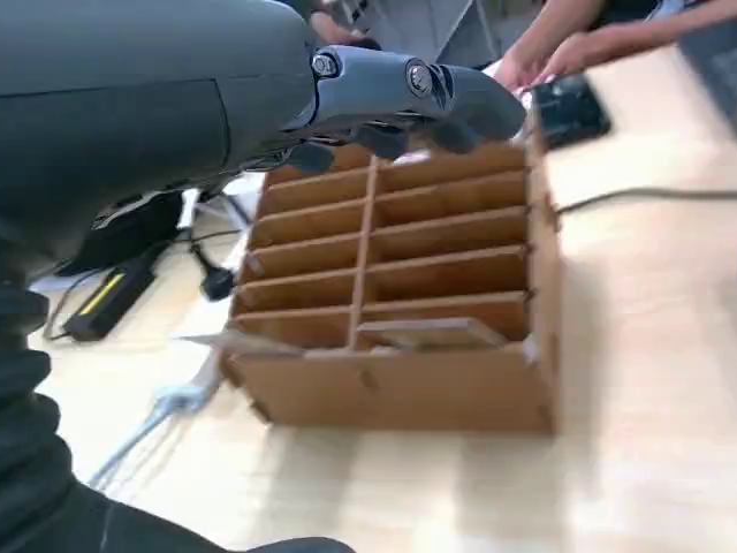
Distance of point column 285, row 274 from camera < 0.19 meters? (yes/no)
no

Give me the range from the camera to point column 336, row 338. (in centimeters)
Approximately 28.1 centimeters.

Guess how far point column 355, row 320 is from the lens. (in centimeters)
Estimated at 26.0 centimeters.

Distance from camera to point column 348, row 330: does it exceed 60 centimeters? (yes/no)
no

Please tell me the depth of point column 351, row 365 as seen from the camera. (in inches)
Roughly 10.3 inches.

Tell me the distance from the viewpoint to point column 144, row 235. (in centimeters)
Close to 67.0 centimeters.

